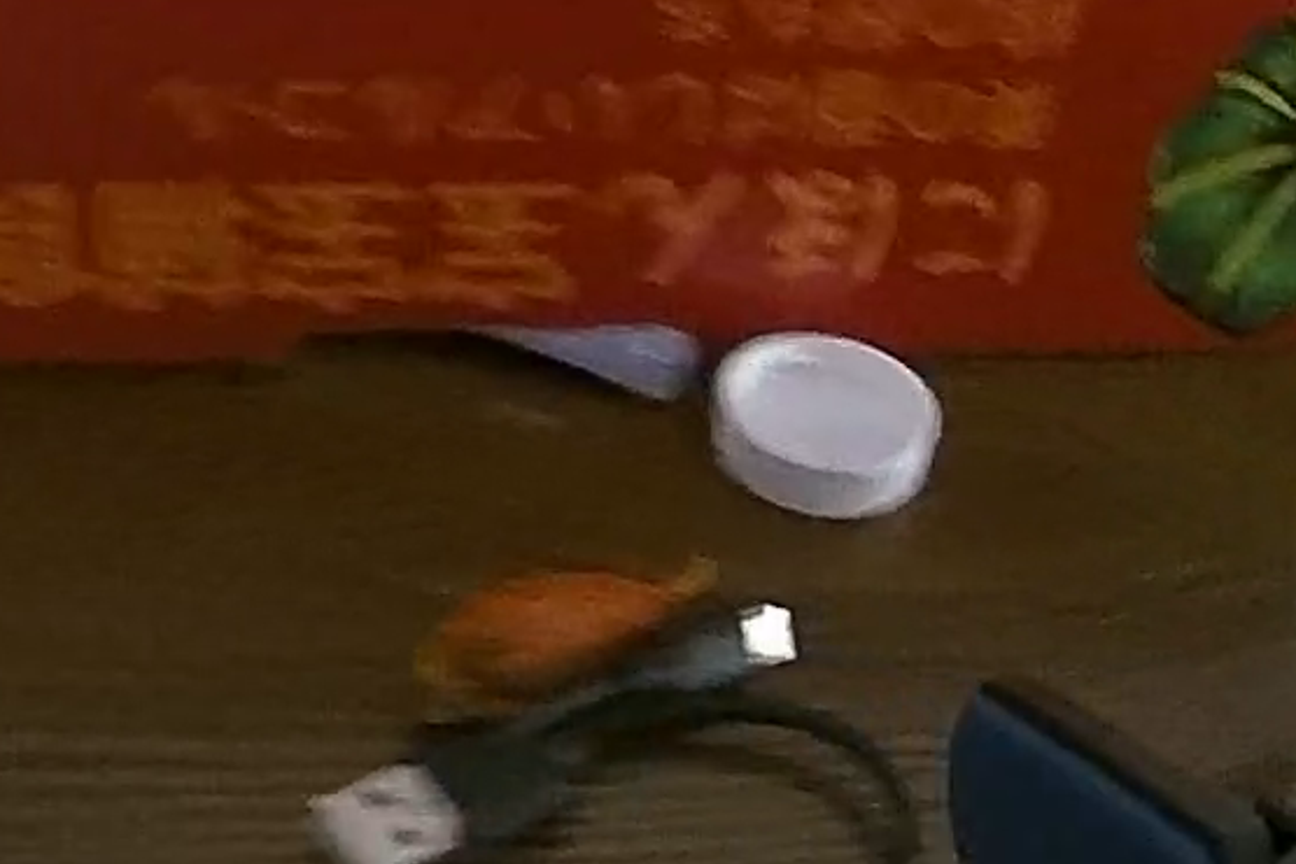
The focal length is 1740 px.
Ignoring left and right, is the white round lid up or down from the orange cardboard box seen at <413, 199> in the picture? down
I need to know whether the white round lid is too wide for fingers that open to 0.022 metres. Is it? yes
In the camera view, which way is the white round lid from the orange cardboard box seen at <413, 199>: left or right? right
